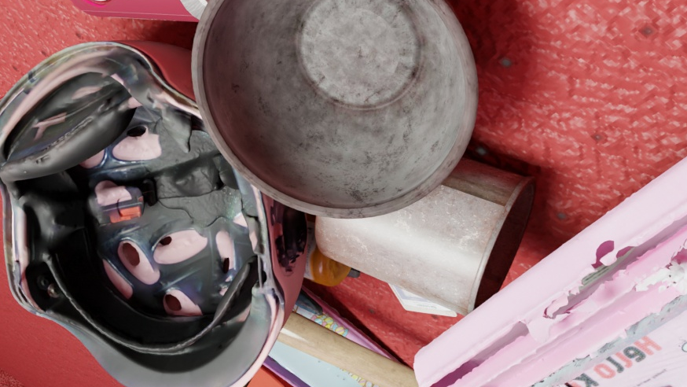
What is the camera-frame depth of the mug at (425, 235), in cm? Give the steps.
Opposite edges: (316, 217), (494, 294)
Actual span across the view: about 12.1 cm
Span in pixels = sqrt((494 - 316)^2 + (294 - 217)^2) = 194 px
Focal length: about 720 px
Distance = focal length * actual span / span in pixels = 720 * 12.1 / 194 = 44.9 cm
